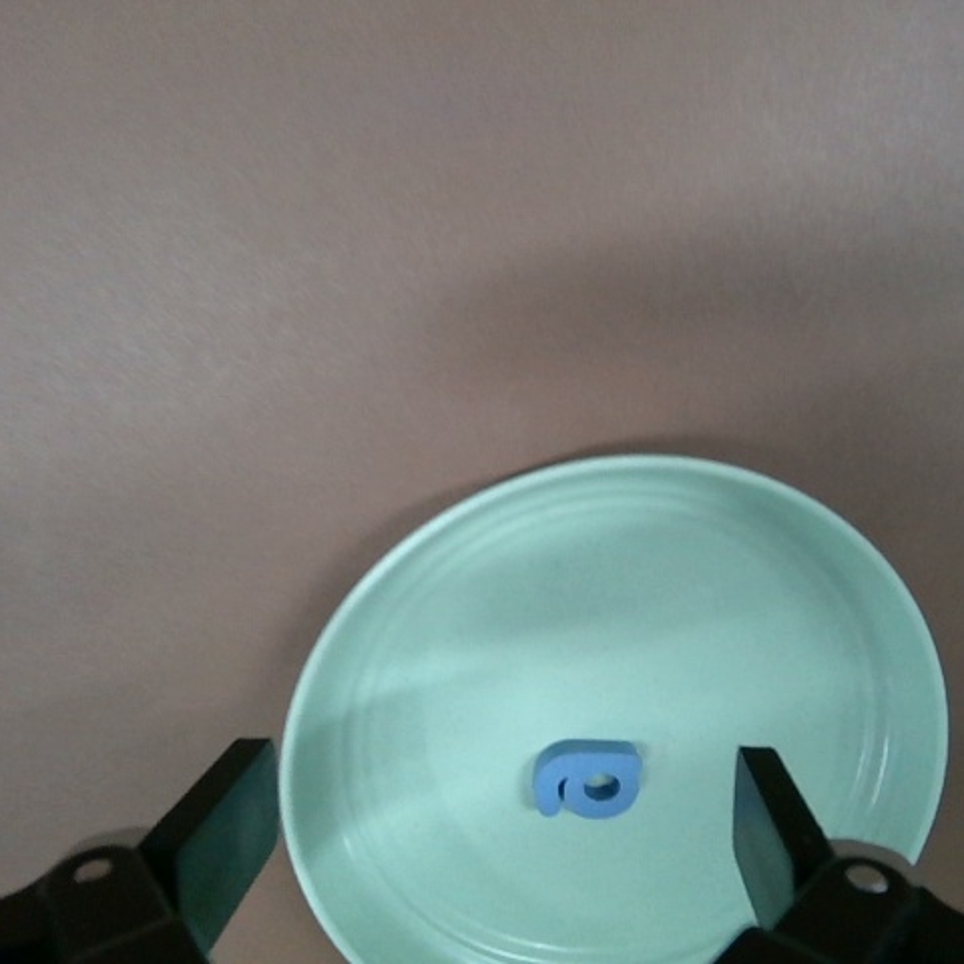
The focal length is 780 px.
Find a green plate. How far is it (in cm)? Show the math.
Position in the image: (611, 583)
Edges: (290, 709), (946, 709)
Size in the image = 946 - 290 = 656 px
Actual size ≈ 19.1 cm
Distance from the camera = focal length × actual size / size in the image = 780 × 19.1 / 656 = 22.7 cm
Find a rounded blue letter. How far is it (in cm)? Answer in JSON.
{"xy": [587, 778], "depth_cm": 25.1}
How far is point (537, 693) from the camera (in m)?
0.245
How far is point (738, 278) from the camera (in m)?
0.227
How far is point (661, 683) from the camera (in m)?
0.248
